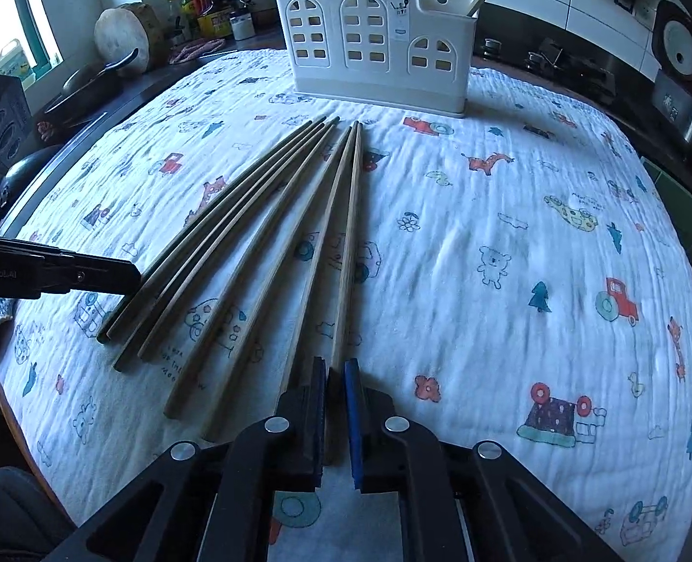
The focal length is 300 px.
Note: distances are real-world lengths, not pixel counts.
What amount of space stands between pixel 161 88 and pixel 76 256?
2.396 feet

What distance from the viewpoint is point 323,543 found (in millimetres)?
87

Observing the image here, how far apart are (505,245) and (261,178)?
0.17 meters

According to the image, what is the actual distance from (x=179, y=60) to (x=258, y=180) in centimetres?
79.3

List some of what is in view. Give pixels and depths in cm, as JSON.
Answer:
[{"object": "printed cloth", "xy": [503, 252], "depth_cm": 15.8}, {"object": "outer chopstick", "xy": [346, 252], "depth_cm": 15.7}, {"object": "loose chopsticks", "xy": [248, 255], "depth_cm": 16.1}, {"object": "white holder", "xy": [381, 57], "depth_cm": 22.3}]

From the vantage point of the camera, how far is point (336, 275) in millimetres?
154

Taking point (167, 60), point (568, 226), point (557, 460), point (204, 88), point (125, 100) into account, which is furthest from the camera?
point (167, 60)

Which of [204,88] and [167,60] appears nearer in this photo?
[204,88]

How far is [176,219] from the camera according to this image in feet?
0.63

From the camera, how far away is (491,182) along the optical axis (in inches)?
7.52

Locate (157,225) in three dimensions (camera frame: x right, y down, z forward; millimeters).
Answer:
(-139, -42, 190)

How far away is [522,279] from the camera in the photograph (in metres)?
0.15

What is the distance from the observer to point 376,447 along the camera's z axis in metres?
0.07

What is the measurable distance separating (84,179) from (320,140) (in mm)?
312

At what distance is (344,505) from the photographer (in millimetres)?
96

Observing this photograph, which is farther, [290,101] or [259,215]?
[290,101]

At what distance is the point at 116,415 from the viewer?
116 mm

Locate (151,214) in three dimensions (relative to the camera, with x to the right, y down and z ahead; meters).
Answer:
(-0.150, -0.053, 0.197)
